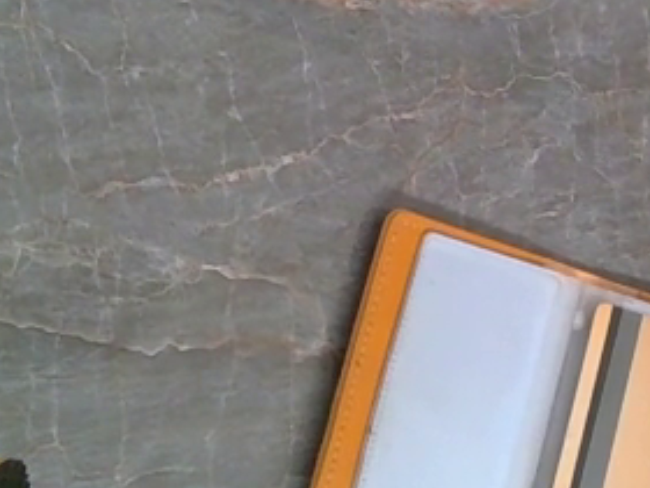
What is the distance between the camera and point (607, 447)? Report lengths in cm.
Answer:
About 29.4 centimeters
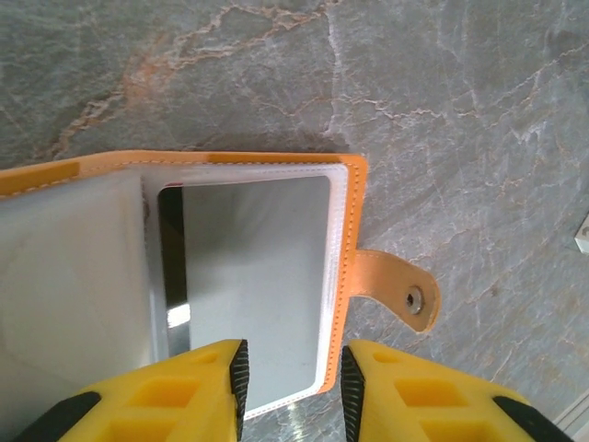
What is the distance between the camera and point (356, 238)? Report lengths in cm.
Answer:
About 14.6 centimeters
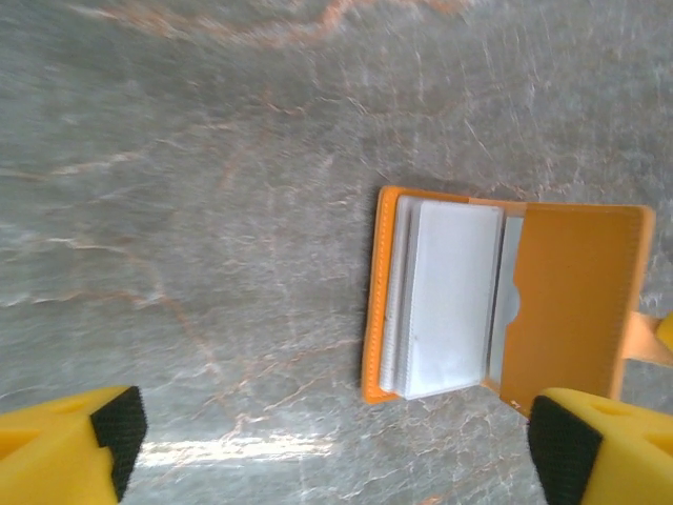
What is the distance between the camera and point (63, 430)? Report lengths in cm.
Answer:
About 7.0 centimeters
